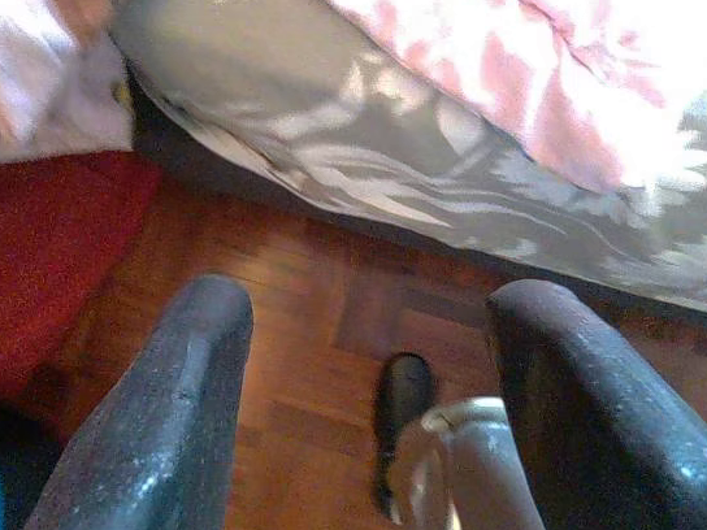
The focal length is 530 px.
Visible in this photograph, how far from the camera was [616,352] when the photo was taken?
0.07m

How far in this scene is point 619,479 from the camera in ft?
0.20

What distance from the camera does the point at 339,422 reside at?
66.6 centimetres

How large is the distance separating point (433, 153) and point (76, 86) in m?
0.23

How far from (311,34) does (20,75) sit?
14.8 centimetres

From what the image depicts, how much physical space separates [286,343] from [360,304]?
107 mm

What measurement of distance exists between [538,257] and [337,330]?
1.004ft

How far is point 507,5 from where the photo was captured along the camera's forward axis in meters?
0.25

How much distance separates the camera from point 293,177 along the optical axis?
0.43 meters

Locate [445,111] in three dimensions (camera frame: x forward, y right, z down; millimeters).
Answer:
(294, 50, -85)

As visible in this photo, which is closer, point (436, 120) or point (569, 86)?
point (569, 86)

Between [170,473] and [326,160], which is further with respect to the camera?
[326,160]

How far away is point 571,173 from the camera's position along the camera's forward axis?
0.29m

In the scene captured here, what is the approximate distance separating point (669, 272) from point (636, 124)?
173mm

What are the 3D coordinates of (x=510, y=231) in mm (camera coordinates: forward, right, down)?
(406, 119, -25)

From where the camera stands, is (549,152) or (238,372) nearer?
(238,372)

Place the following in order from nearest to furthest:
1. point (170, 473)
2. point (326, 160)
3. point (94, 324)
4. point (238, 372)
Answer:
point (170, 473) < point (238, 372) < point (326, 160) < point (94, 324)

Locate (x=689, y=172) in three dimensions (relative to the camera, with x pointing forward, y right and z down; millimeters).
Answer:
(299, 187, -52)

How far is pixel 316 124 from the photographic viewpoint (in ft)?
1.09

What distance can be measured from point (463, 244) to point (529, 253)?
5.4 cm

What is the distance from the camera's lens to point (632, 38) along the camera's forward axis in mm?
254

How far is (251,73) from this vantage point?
0.30m

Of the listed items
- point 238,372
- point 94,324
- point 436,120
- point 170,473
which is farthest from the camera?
point 94,324
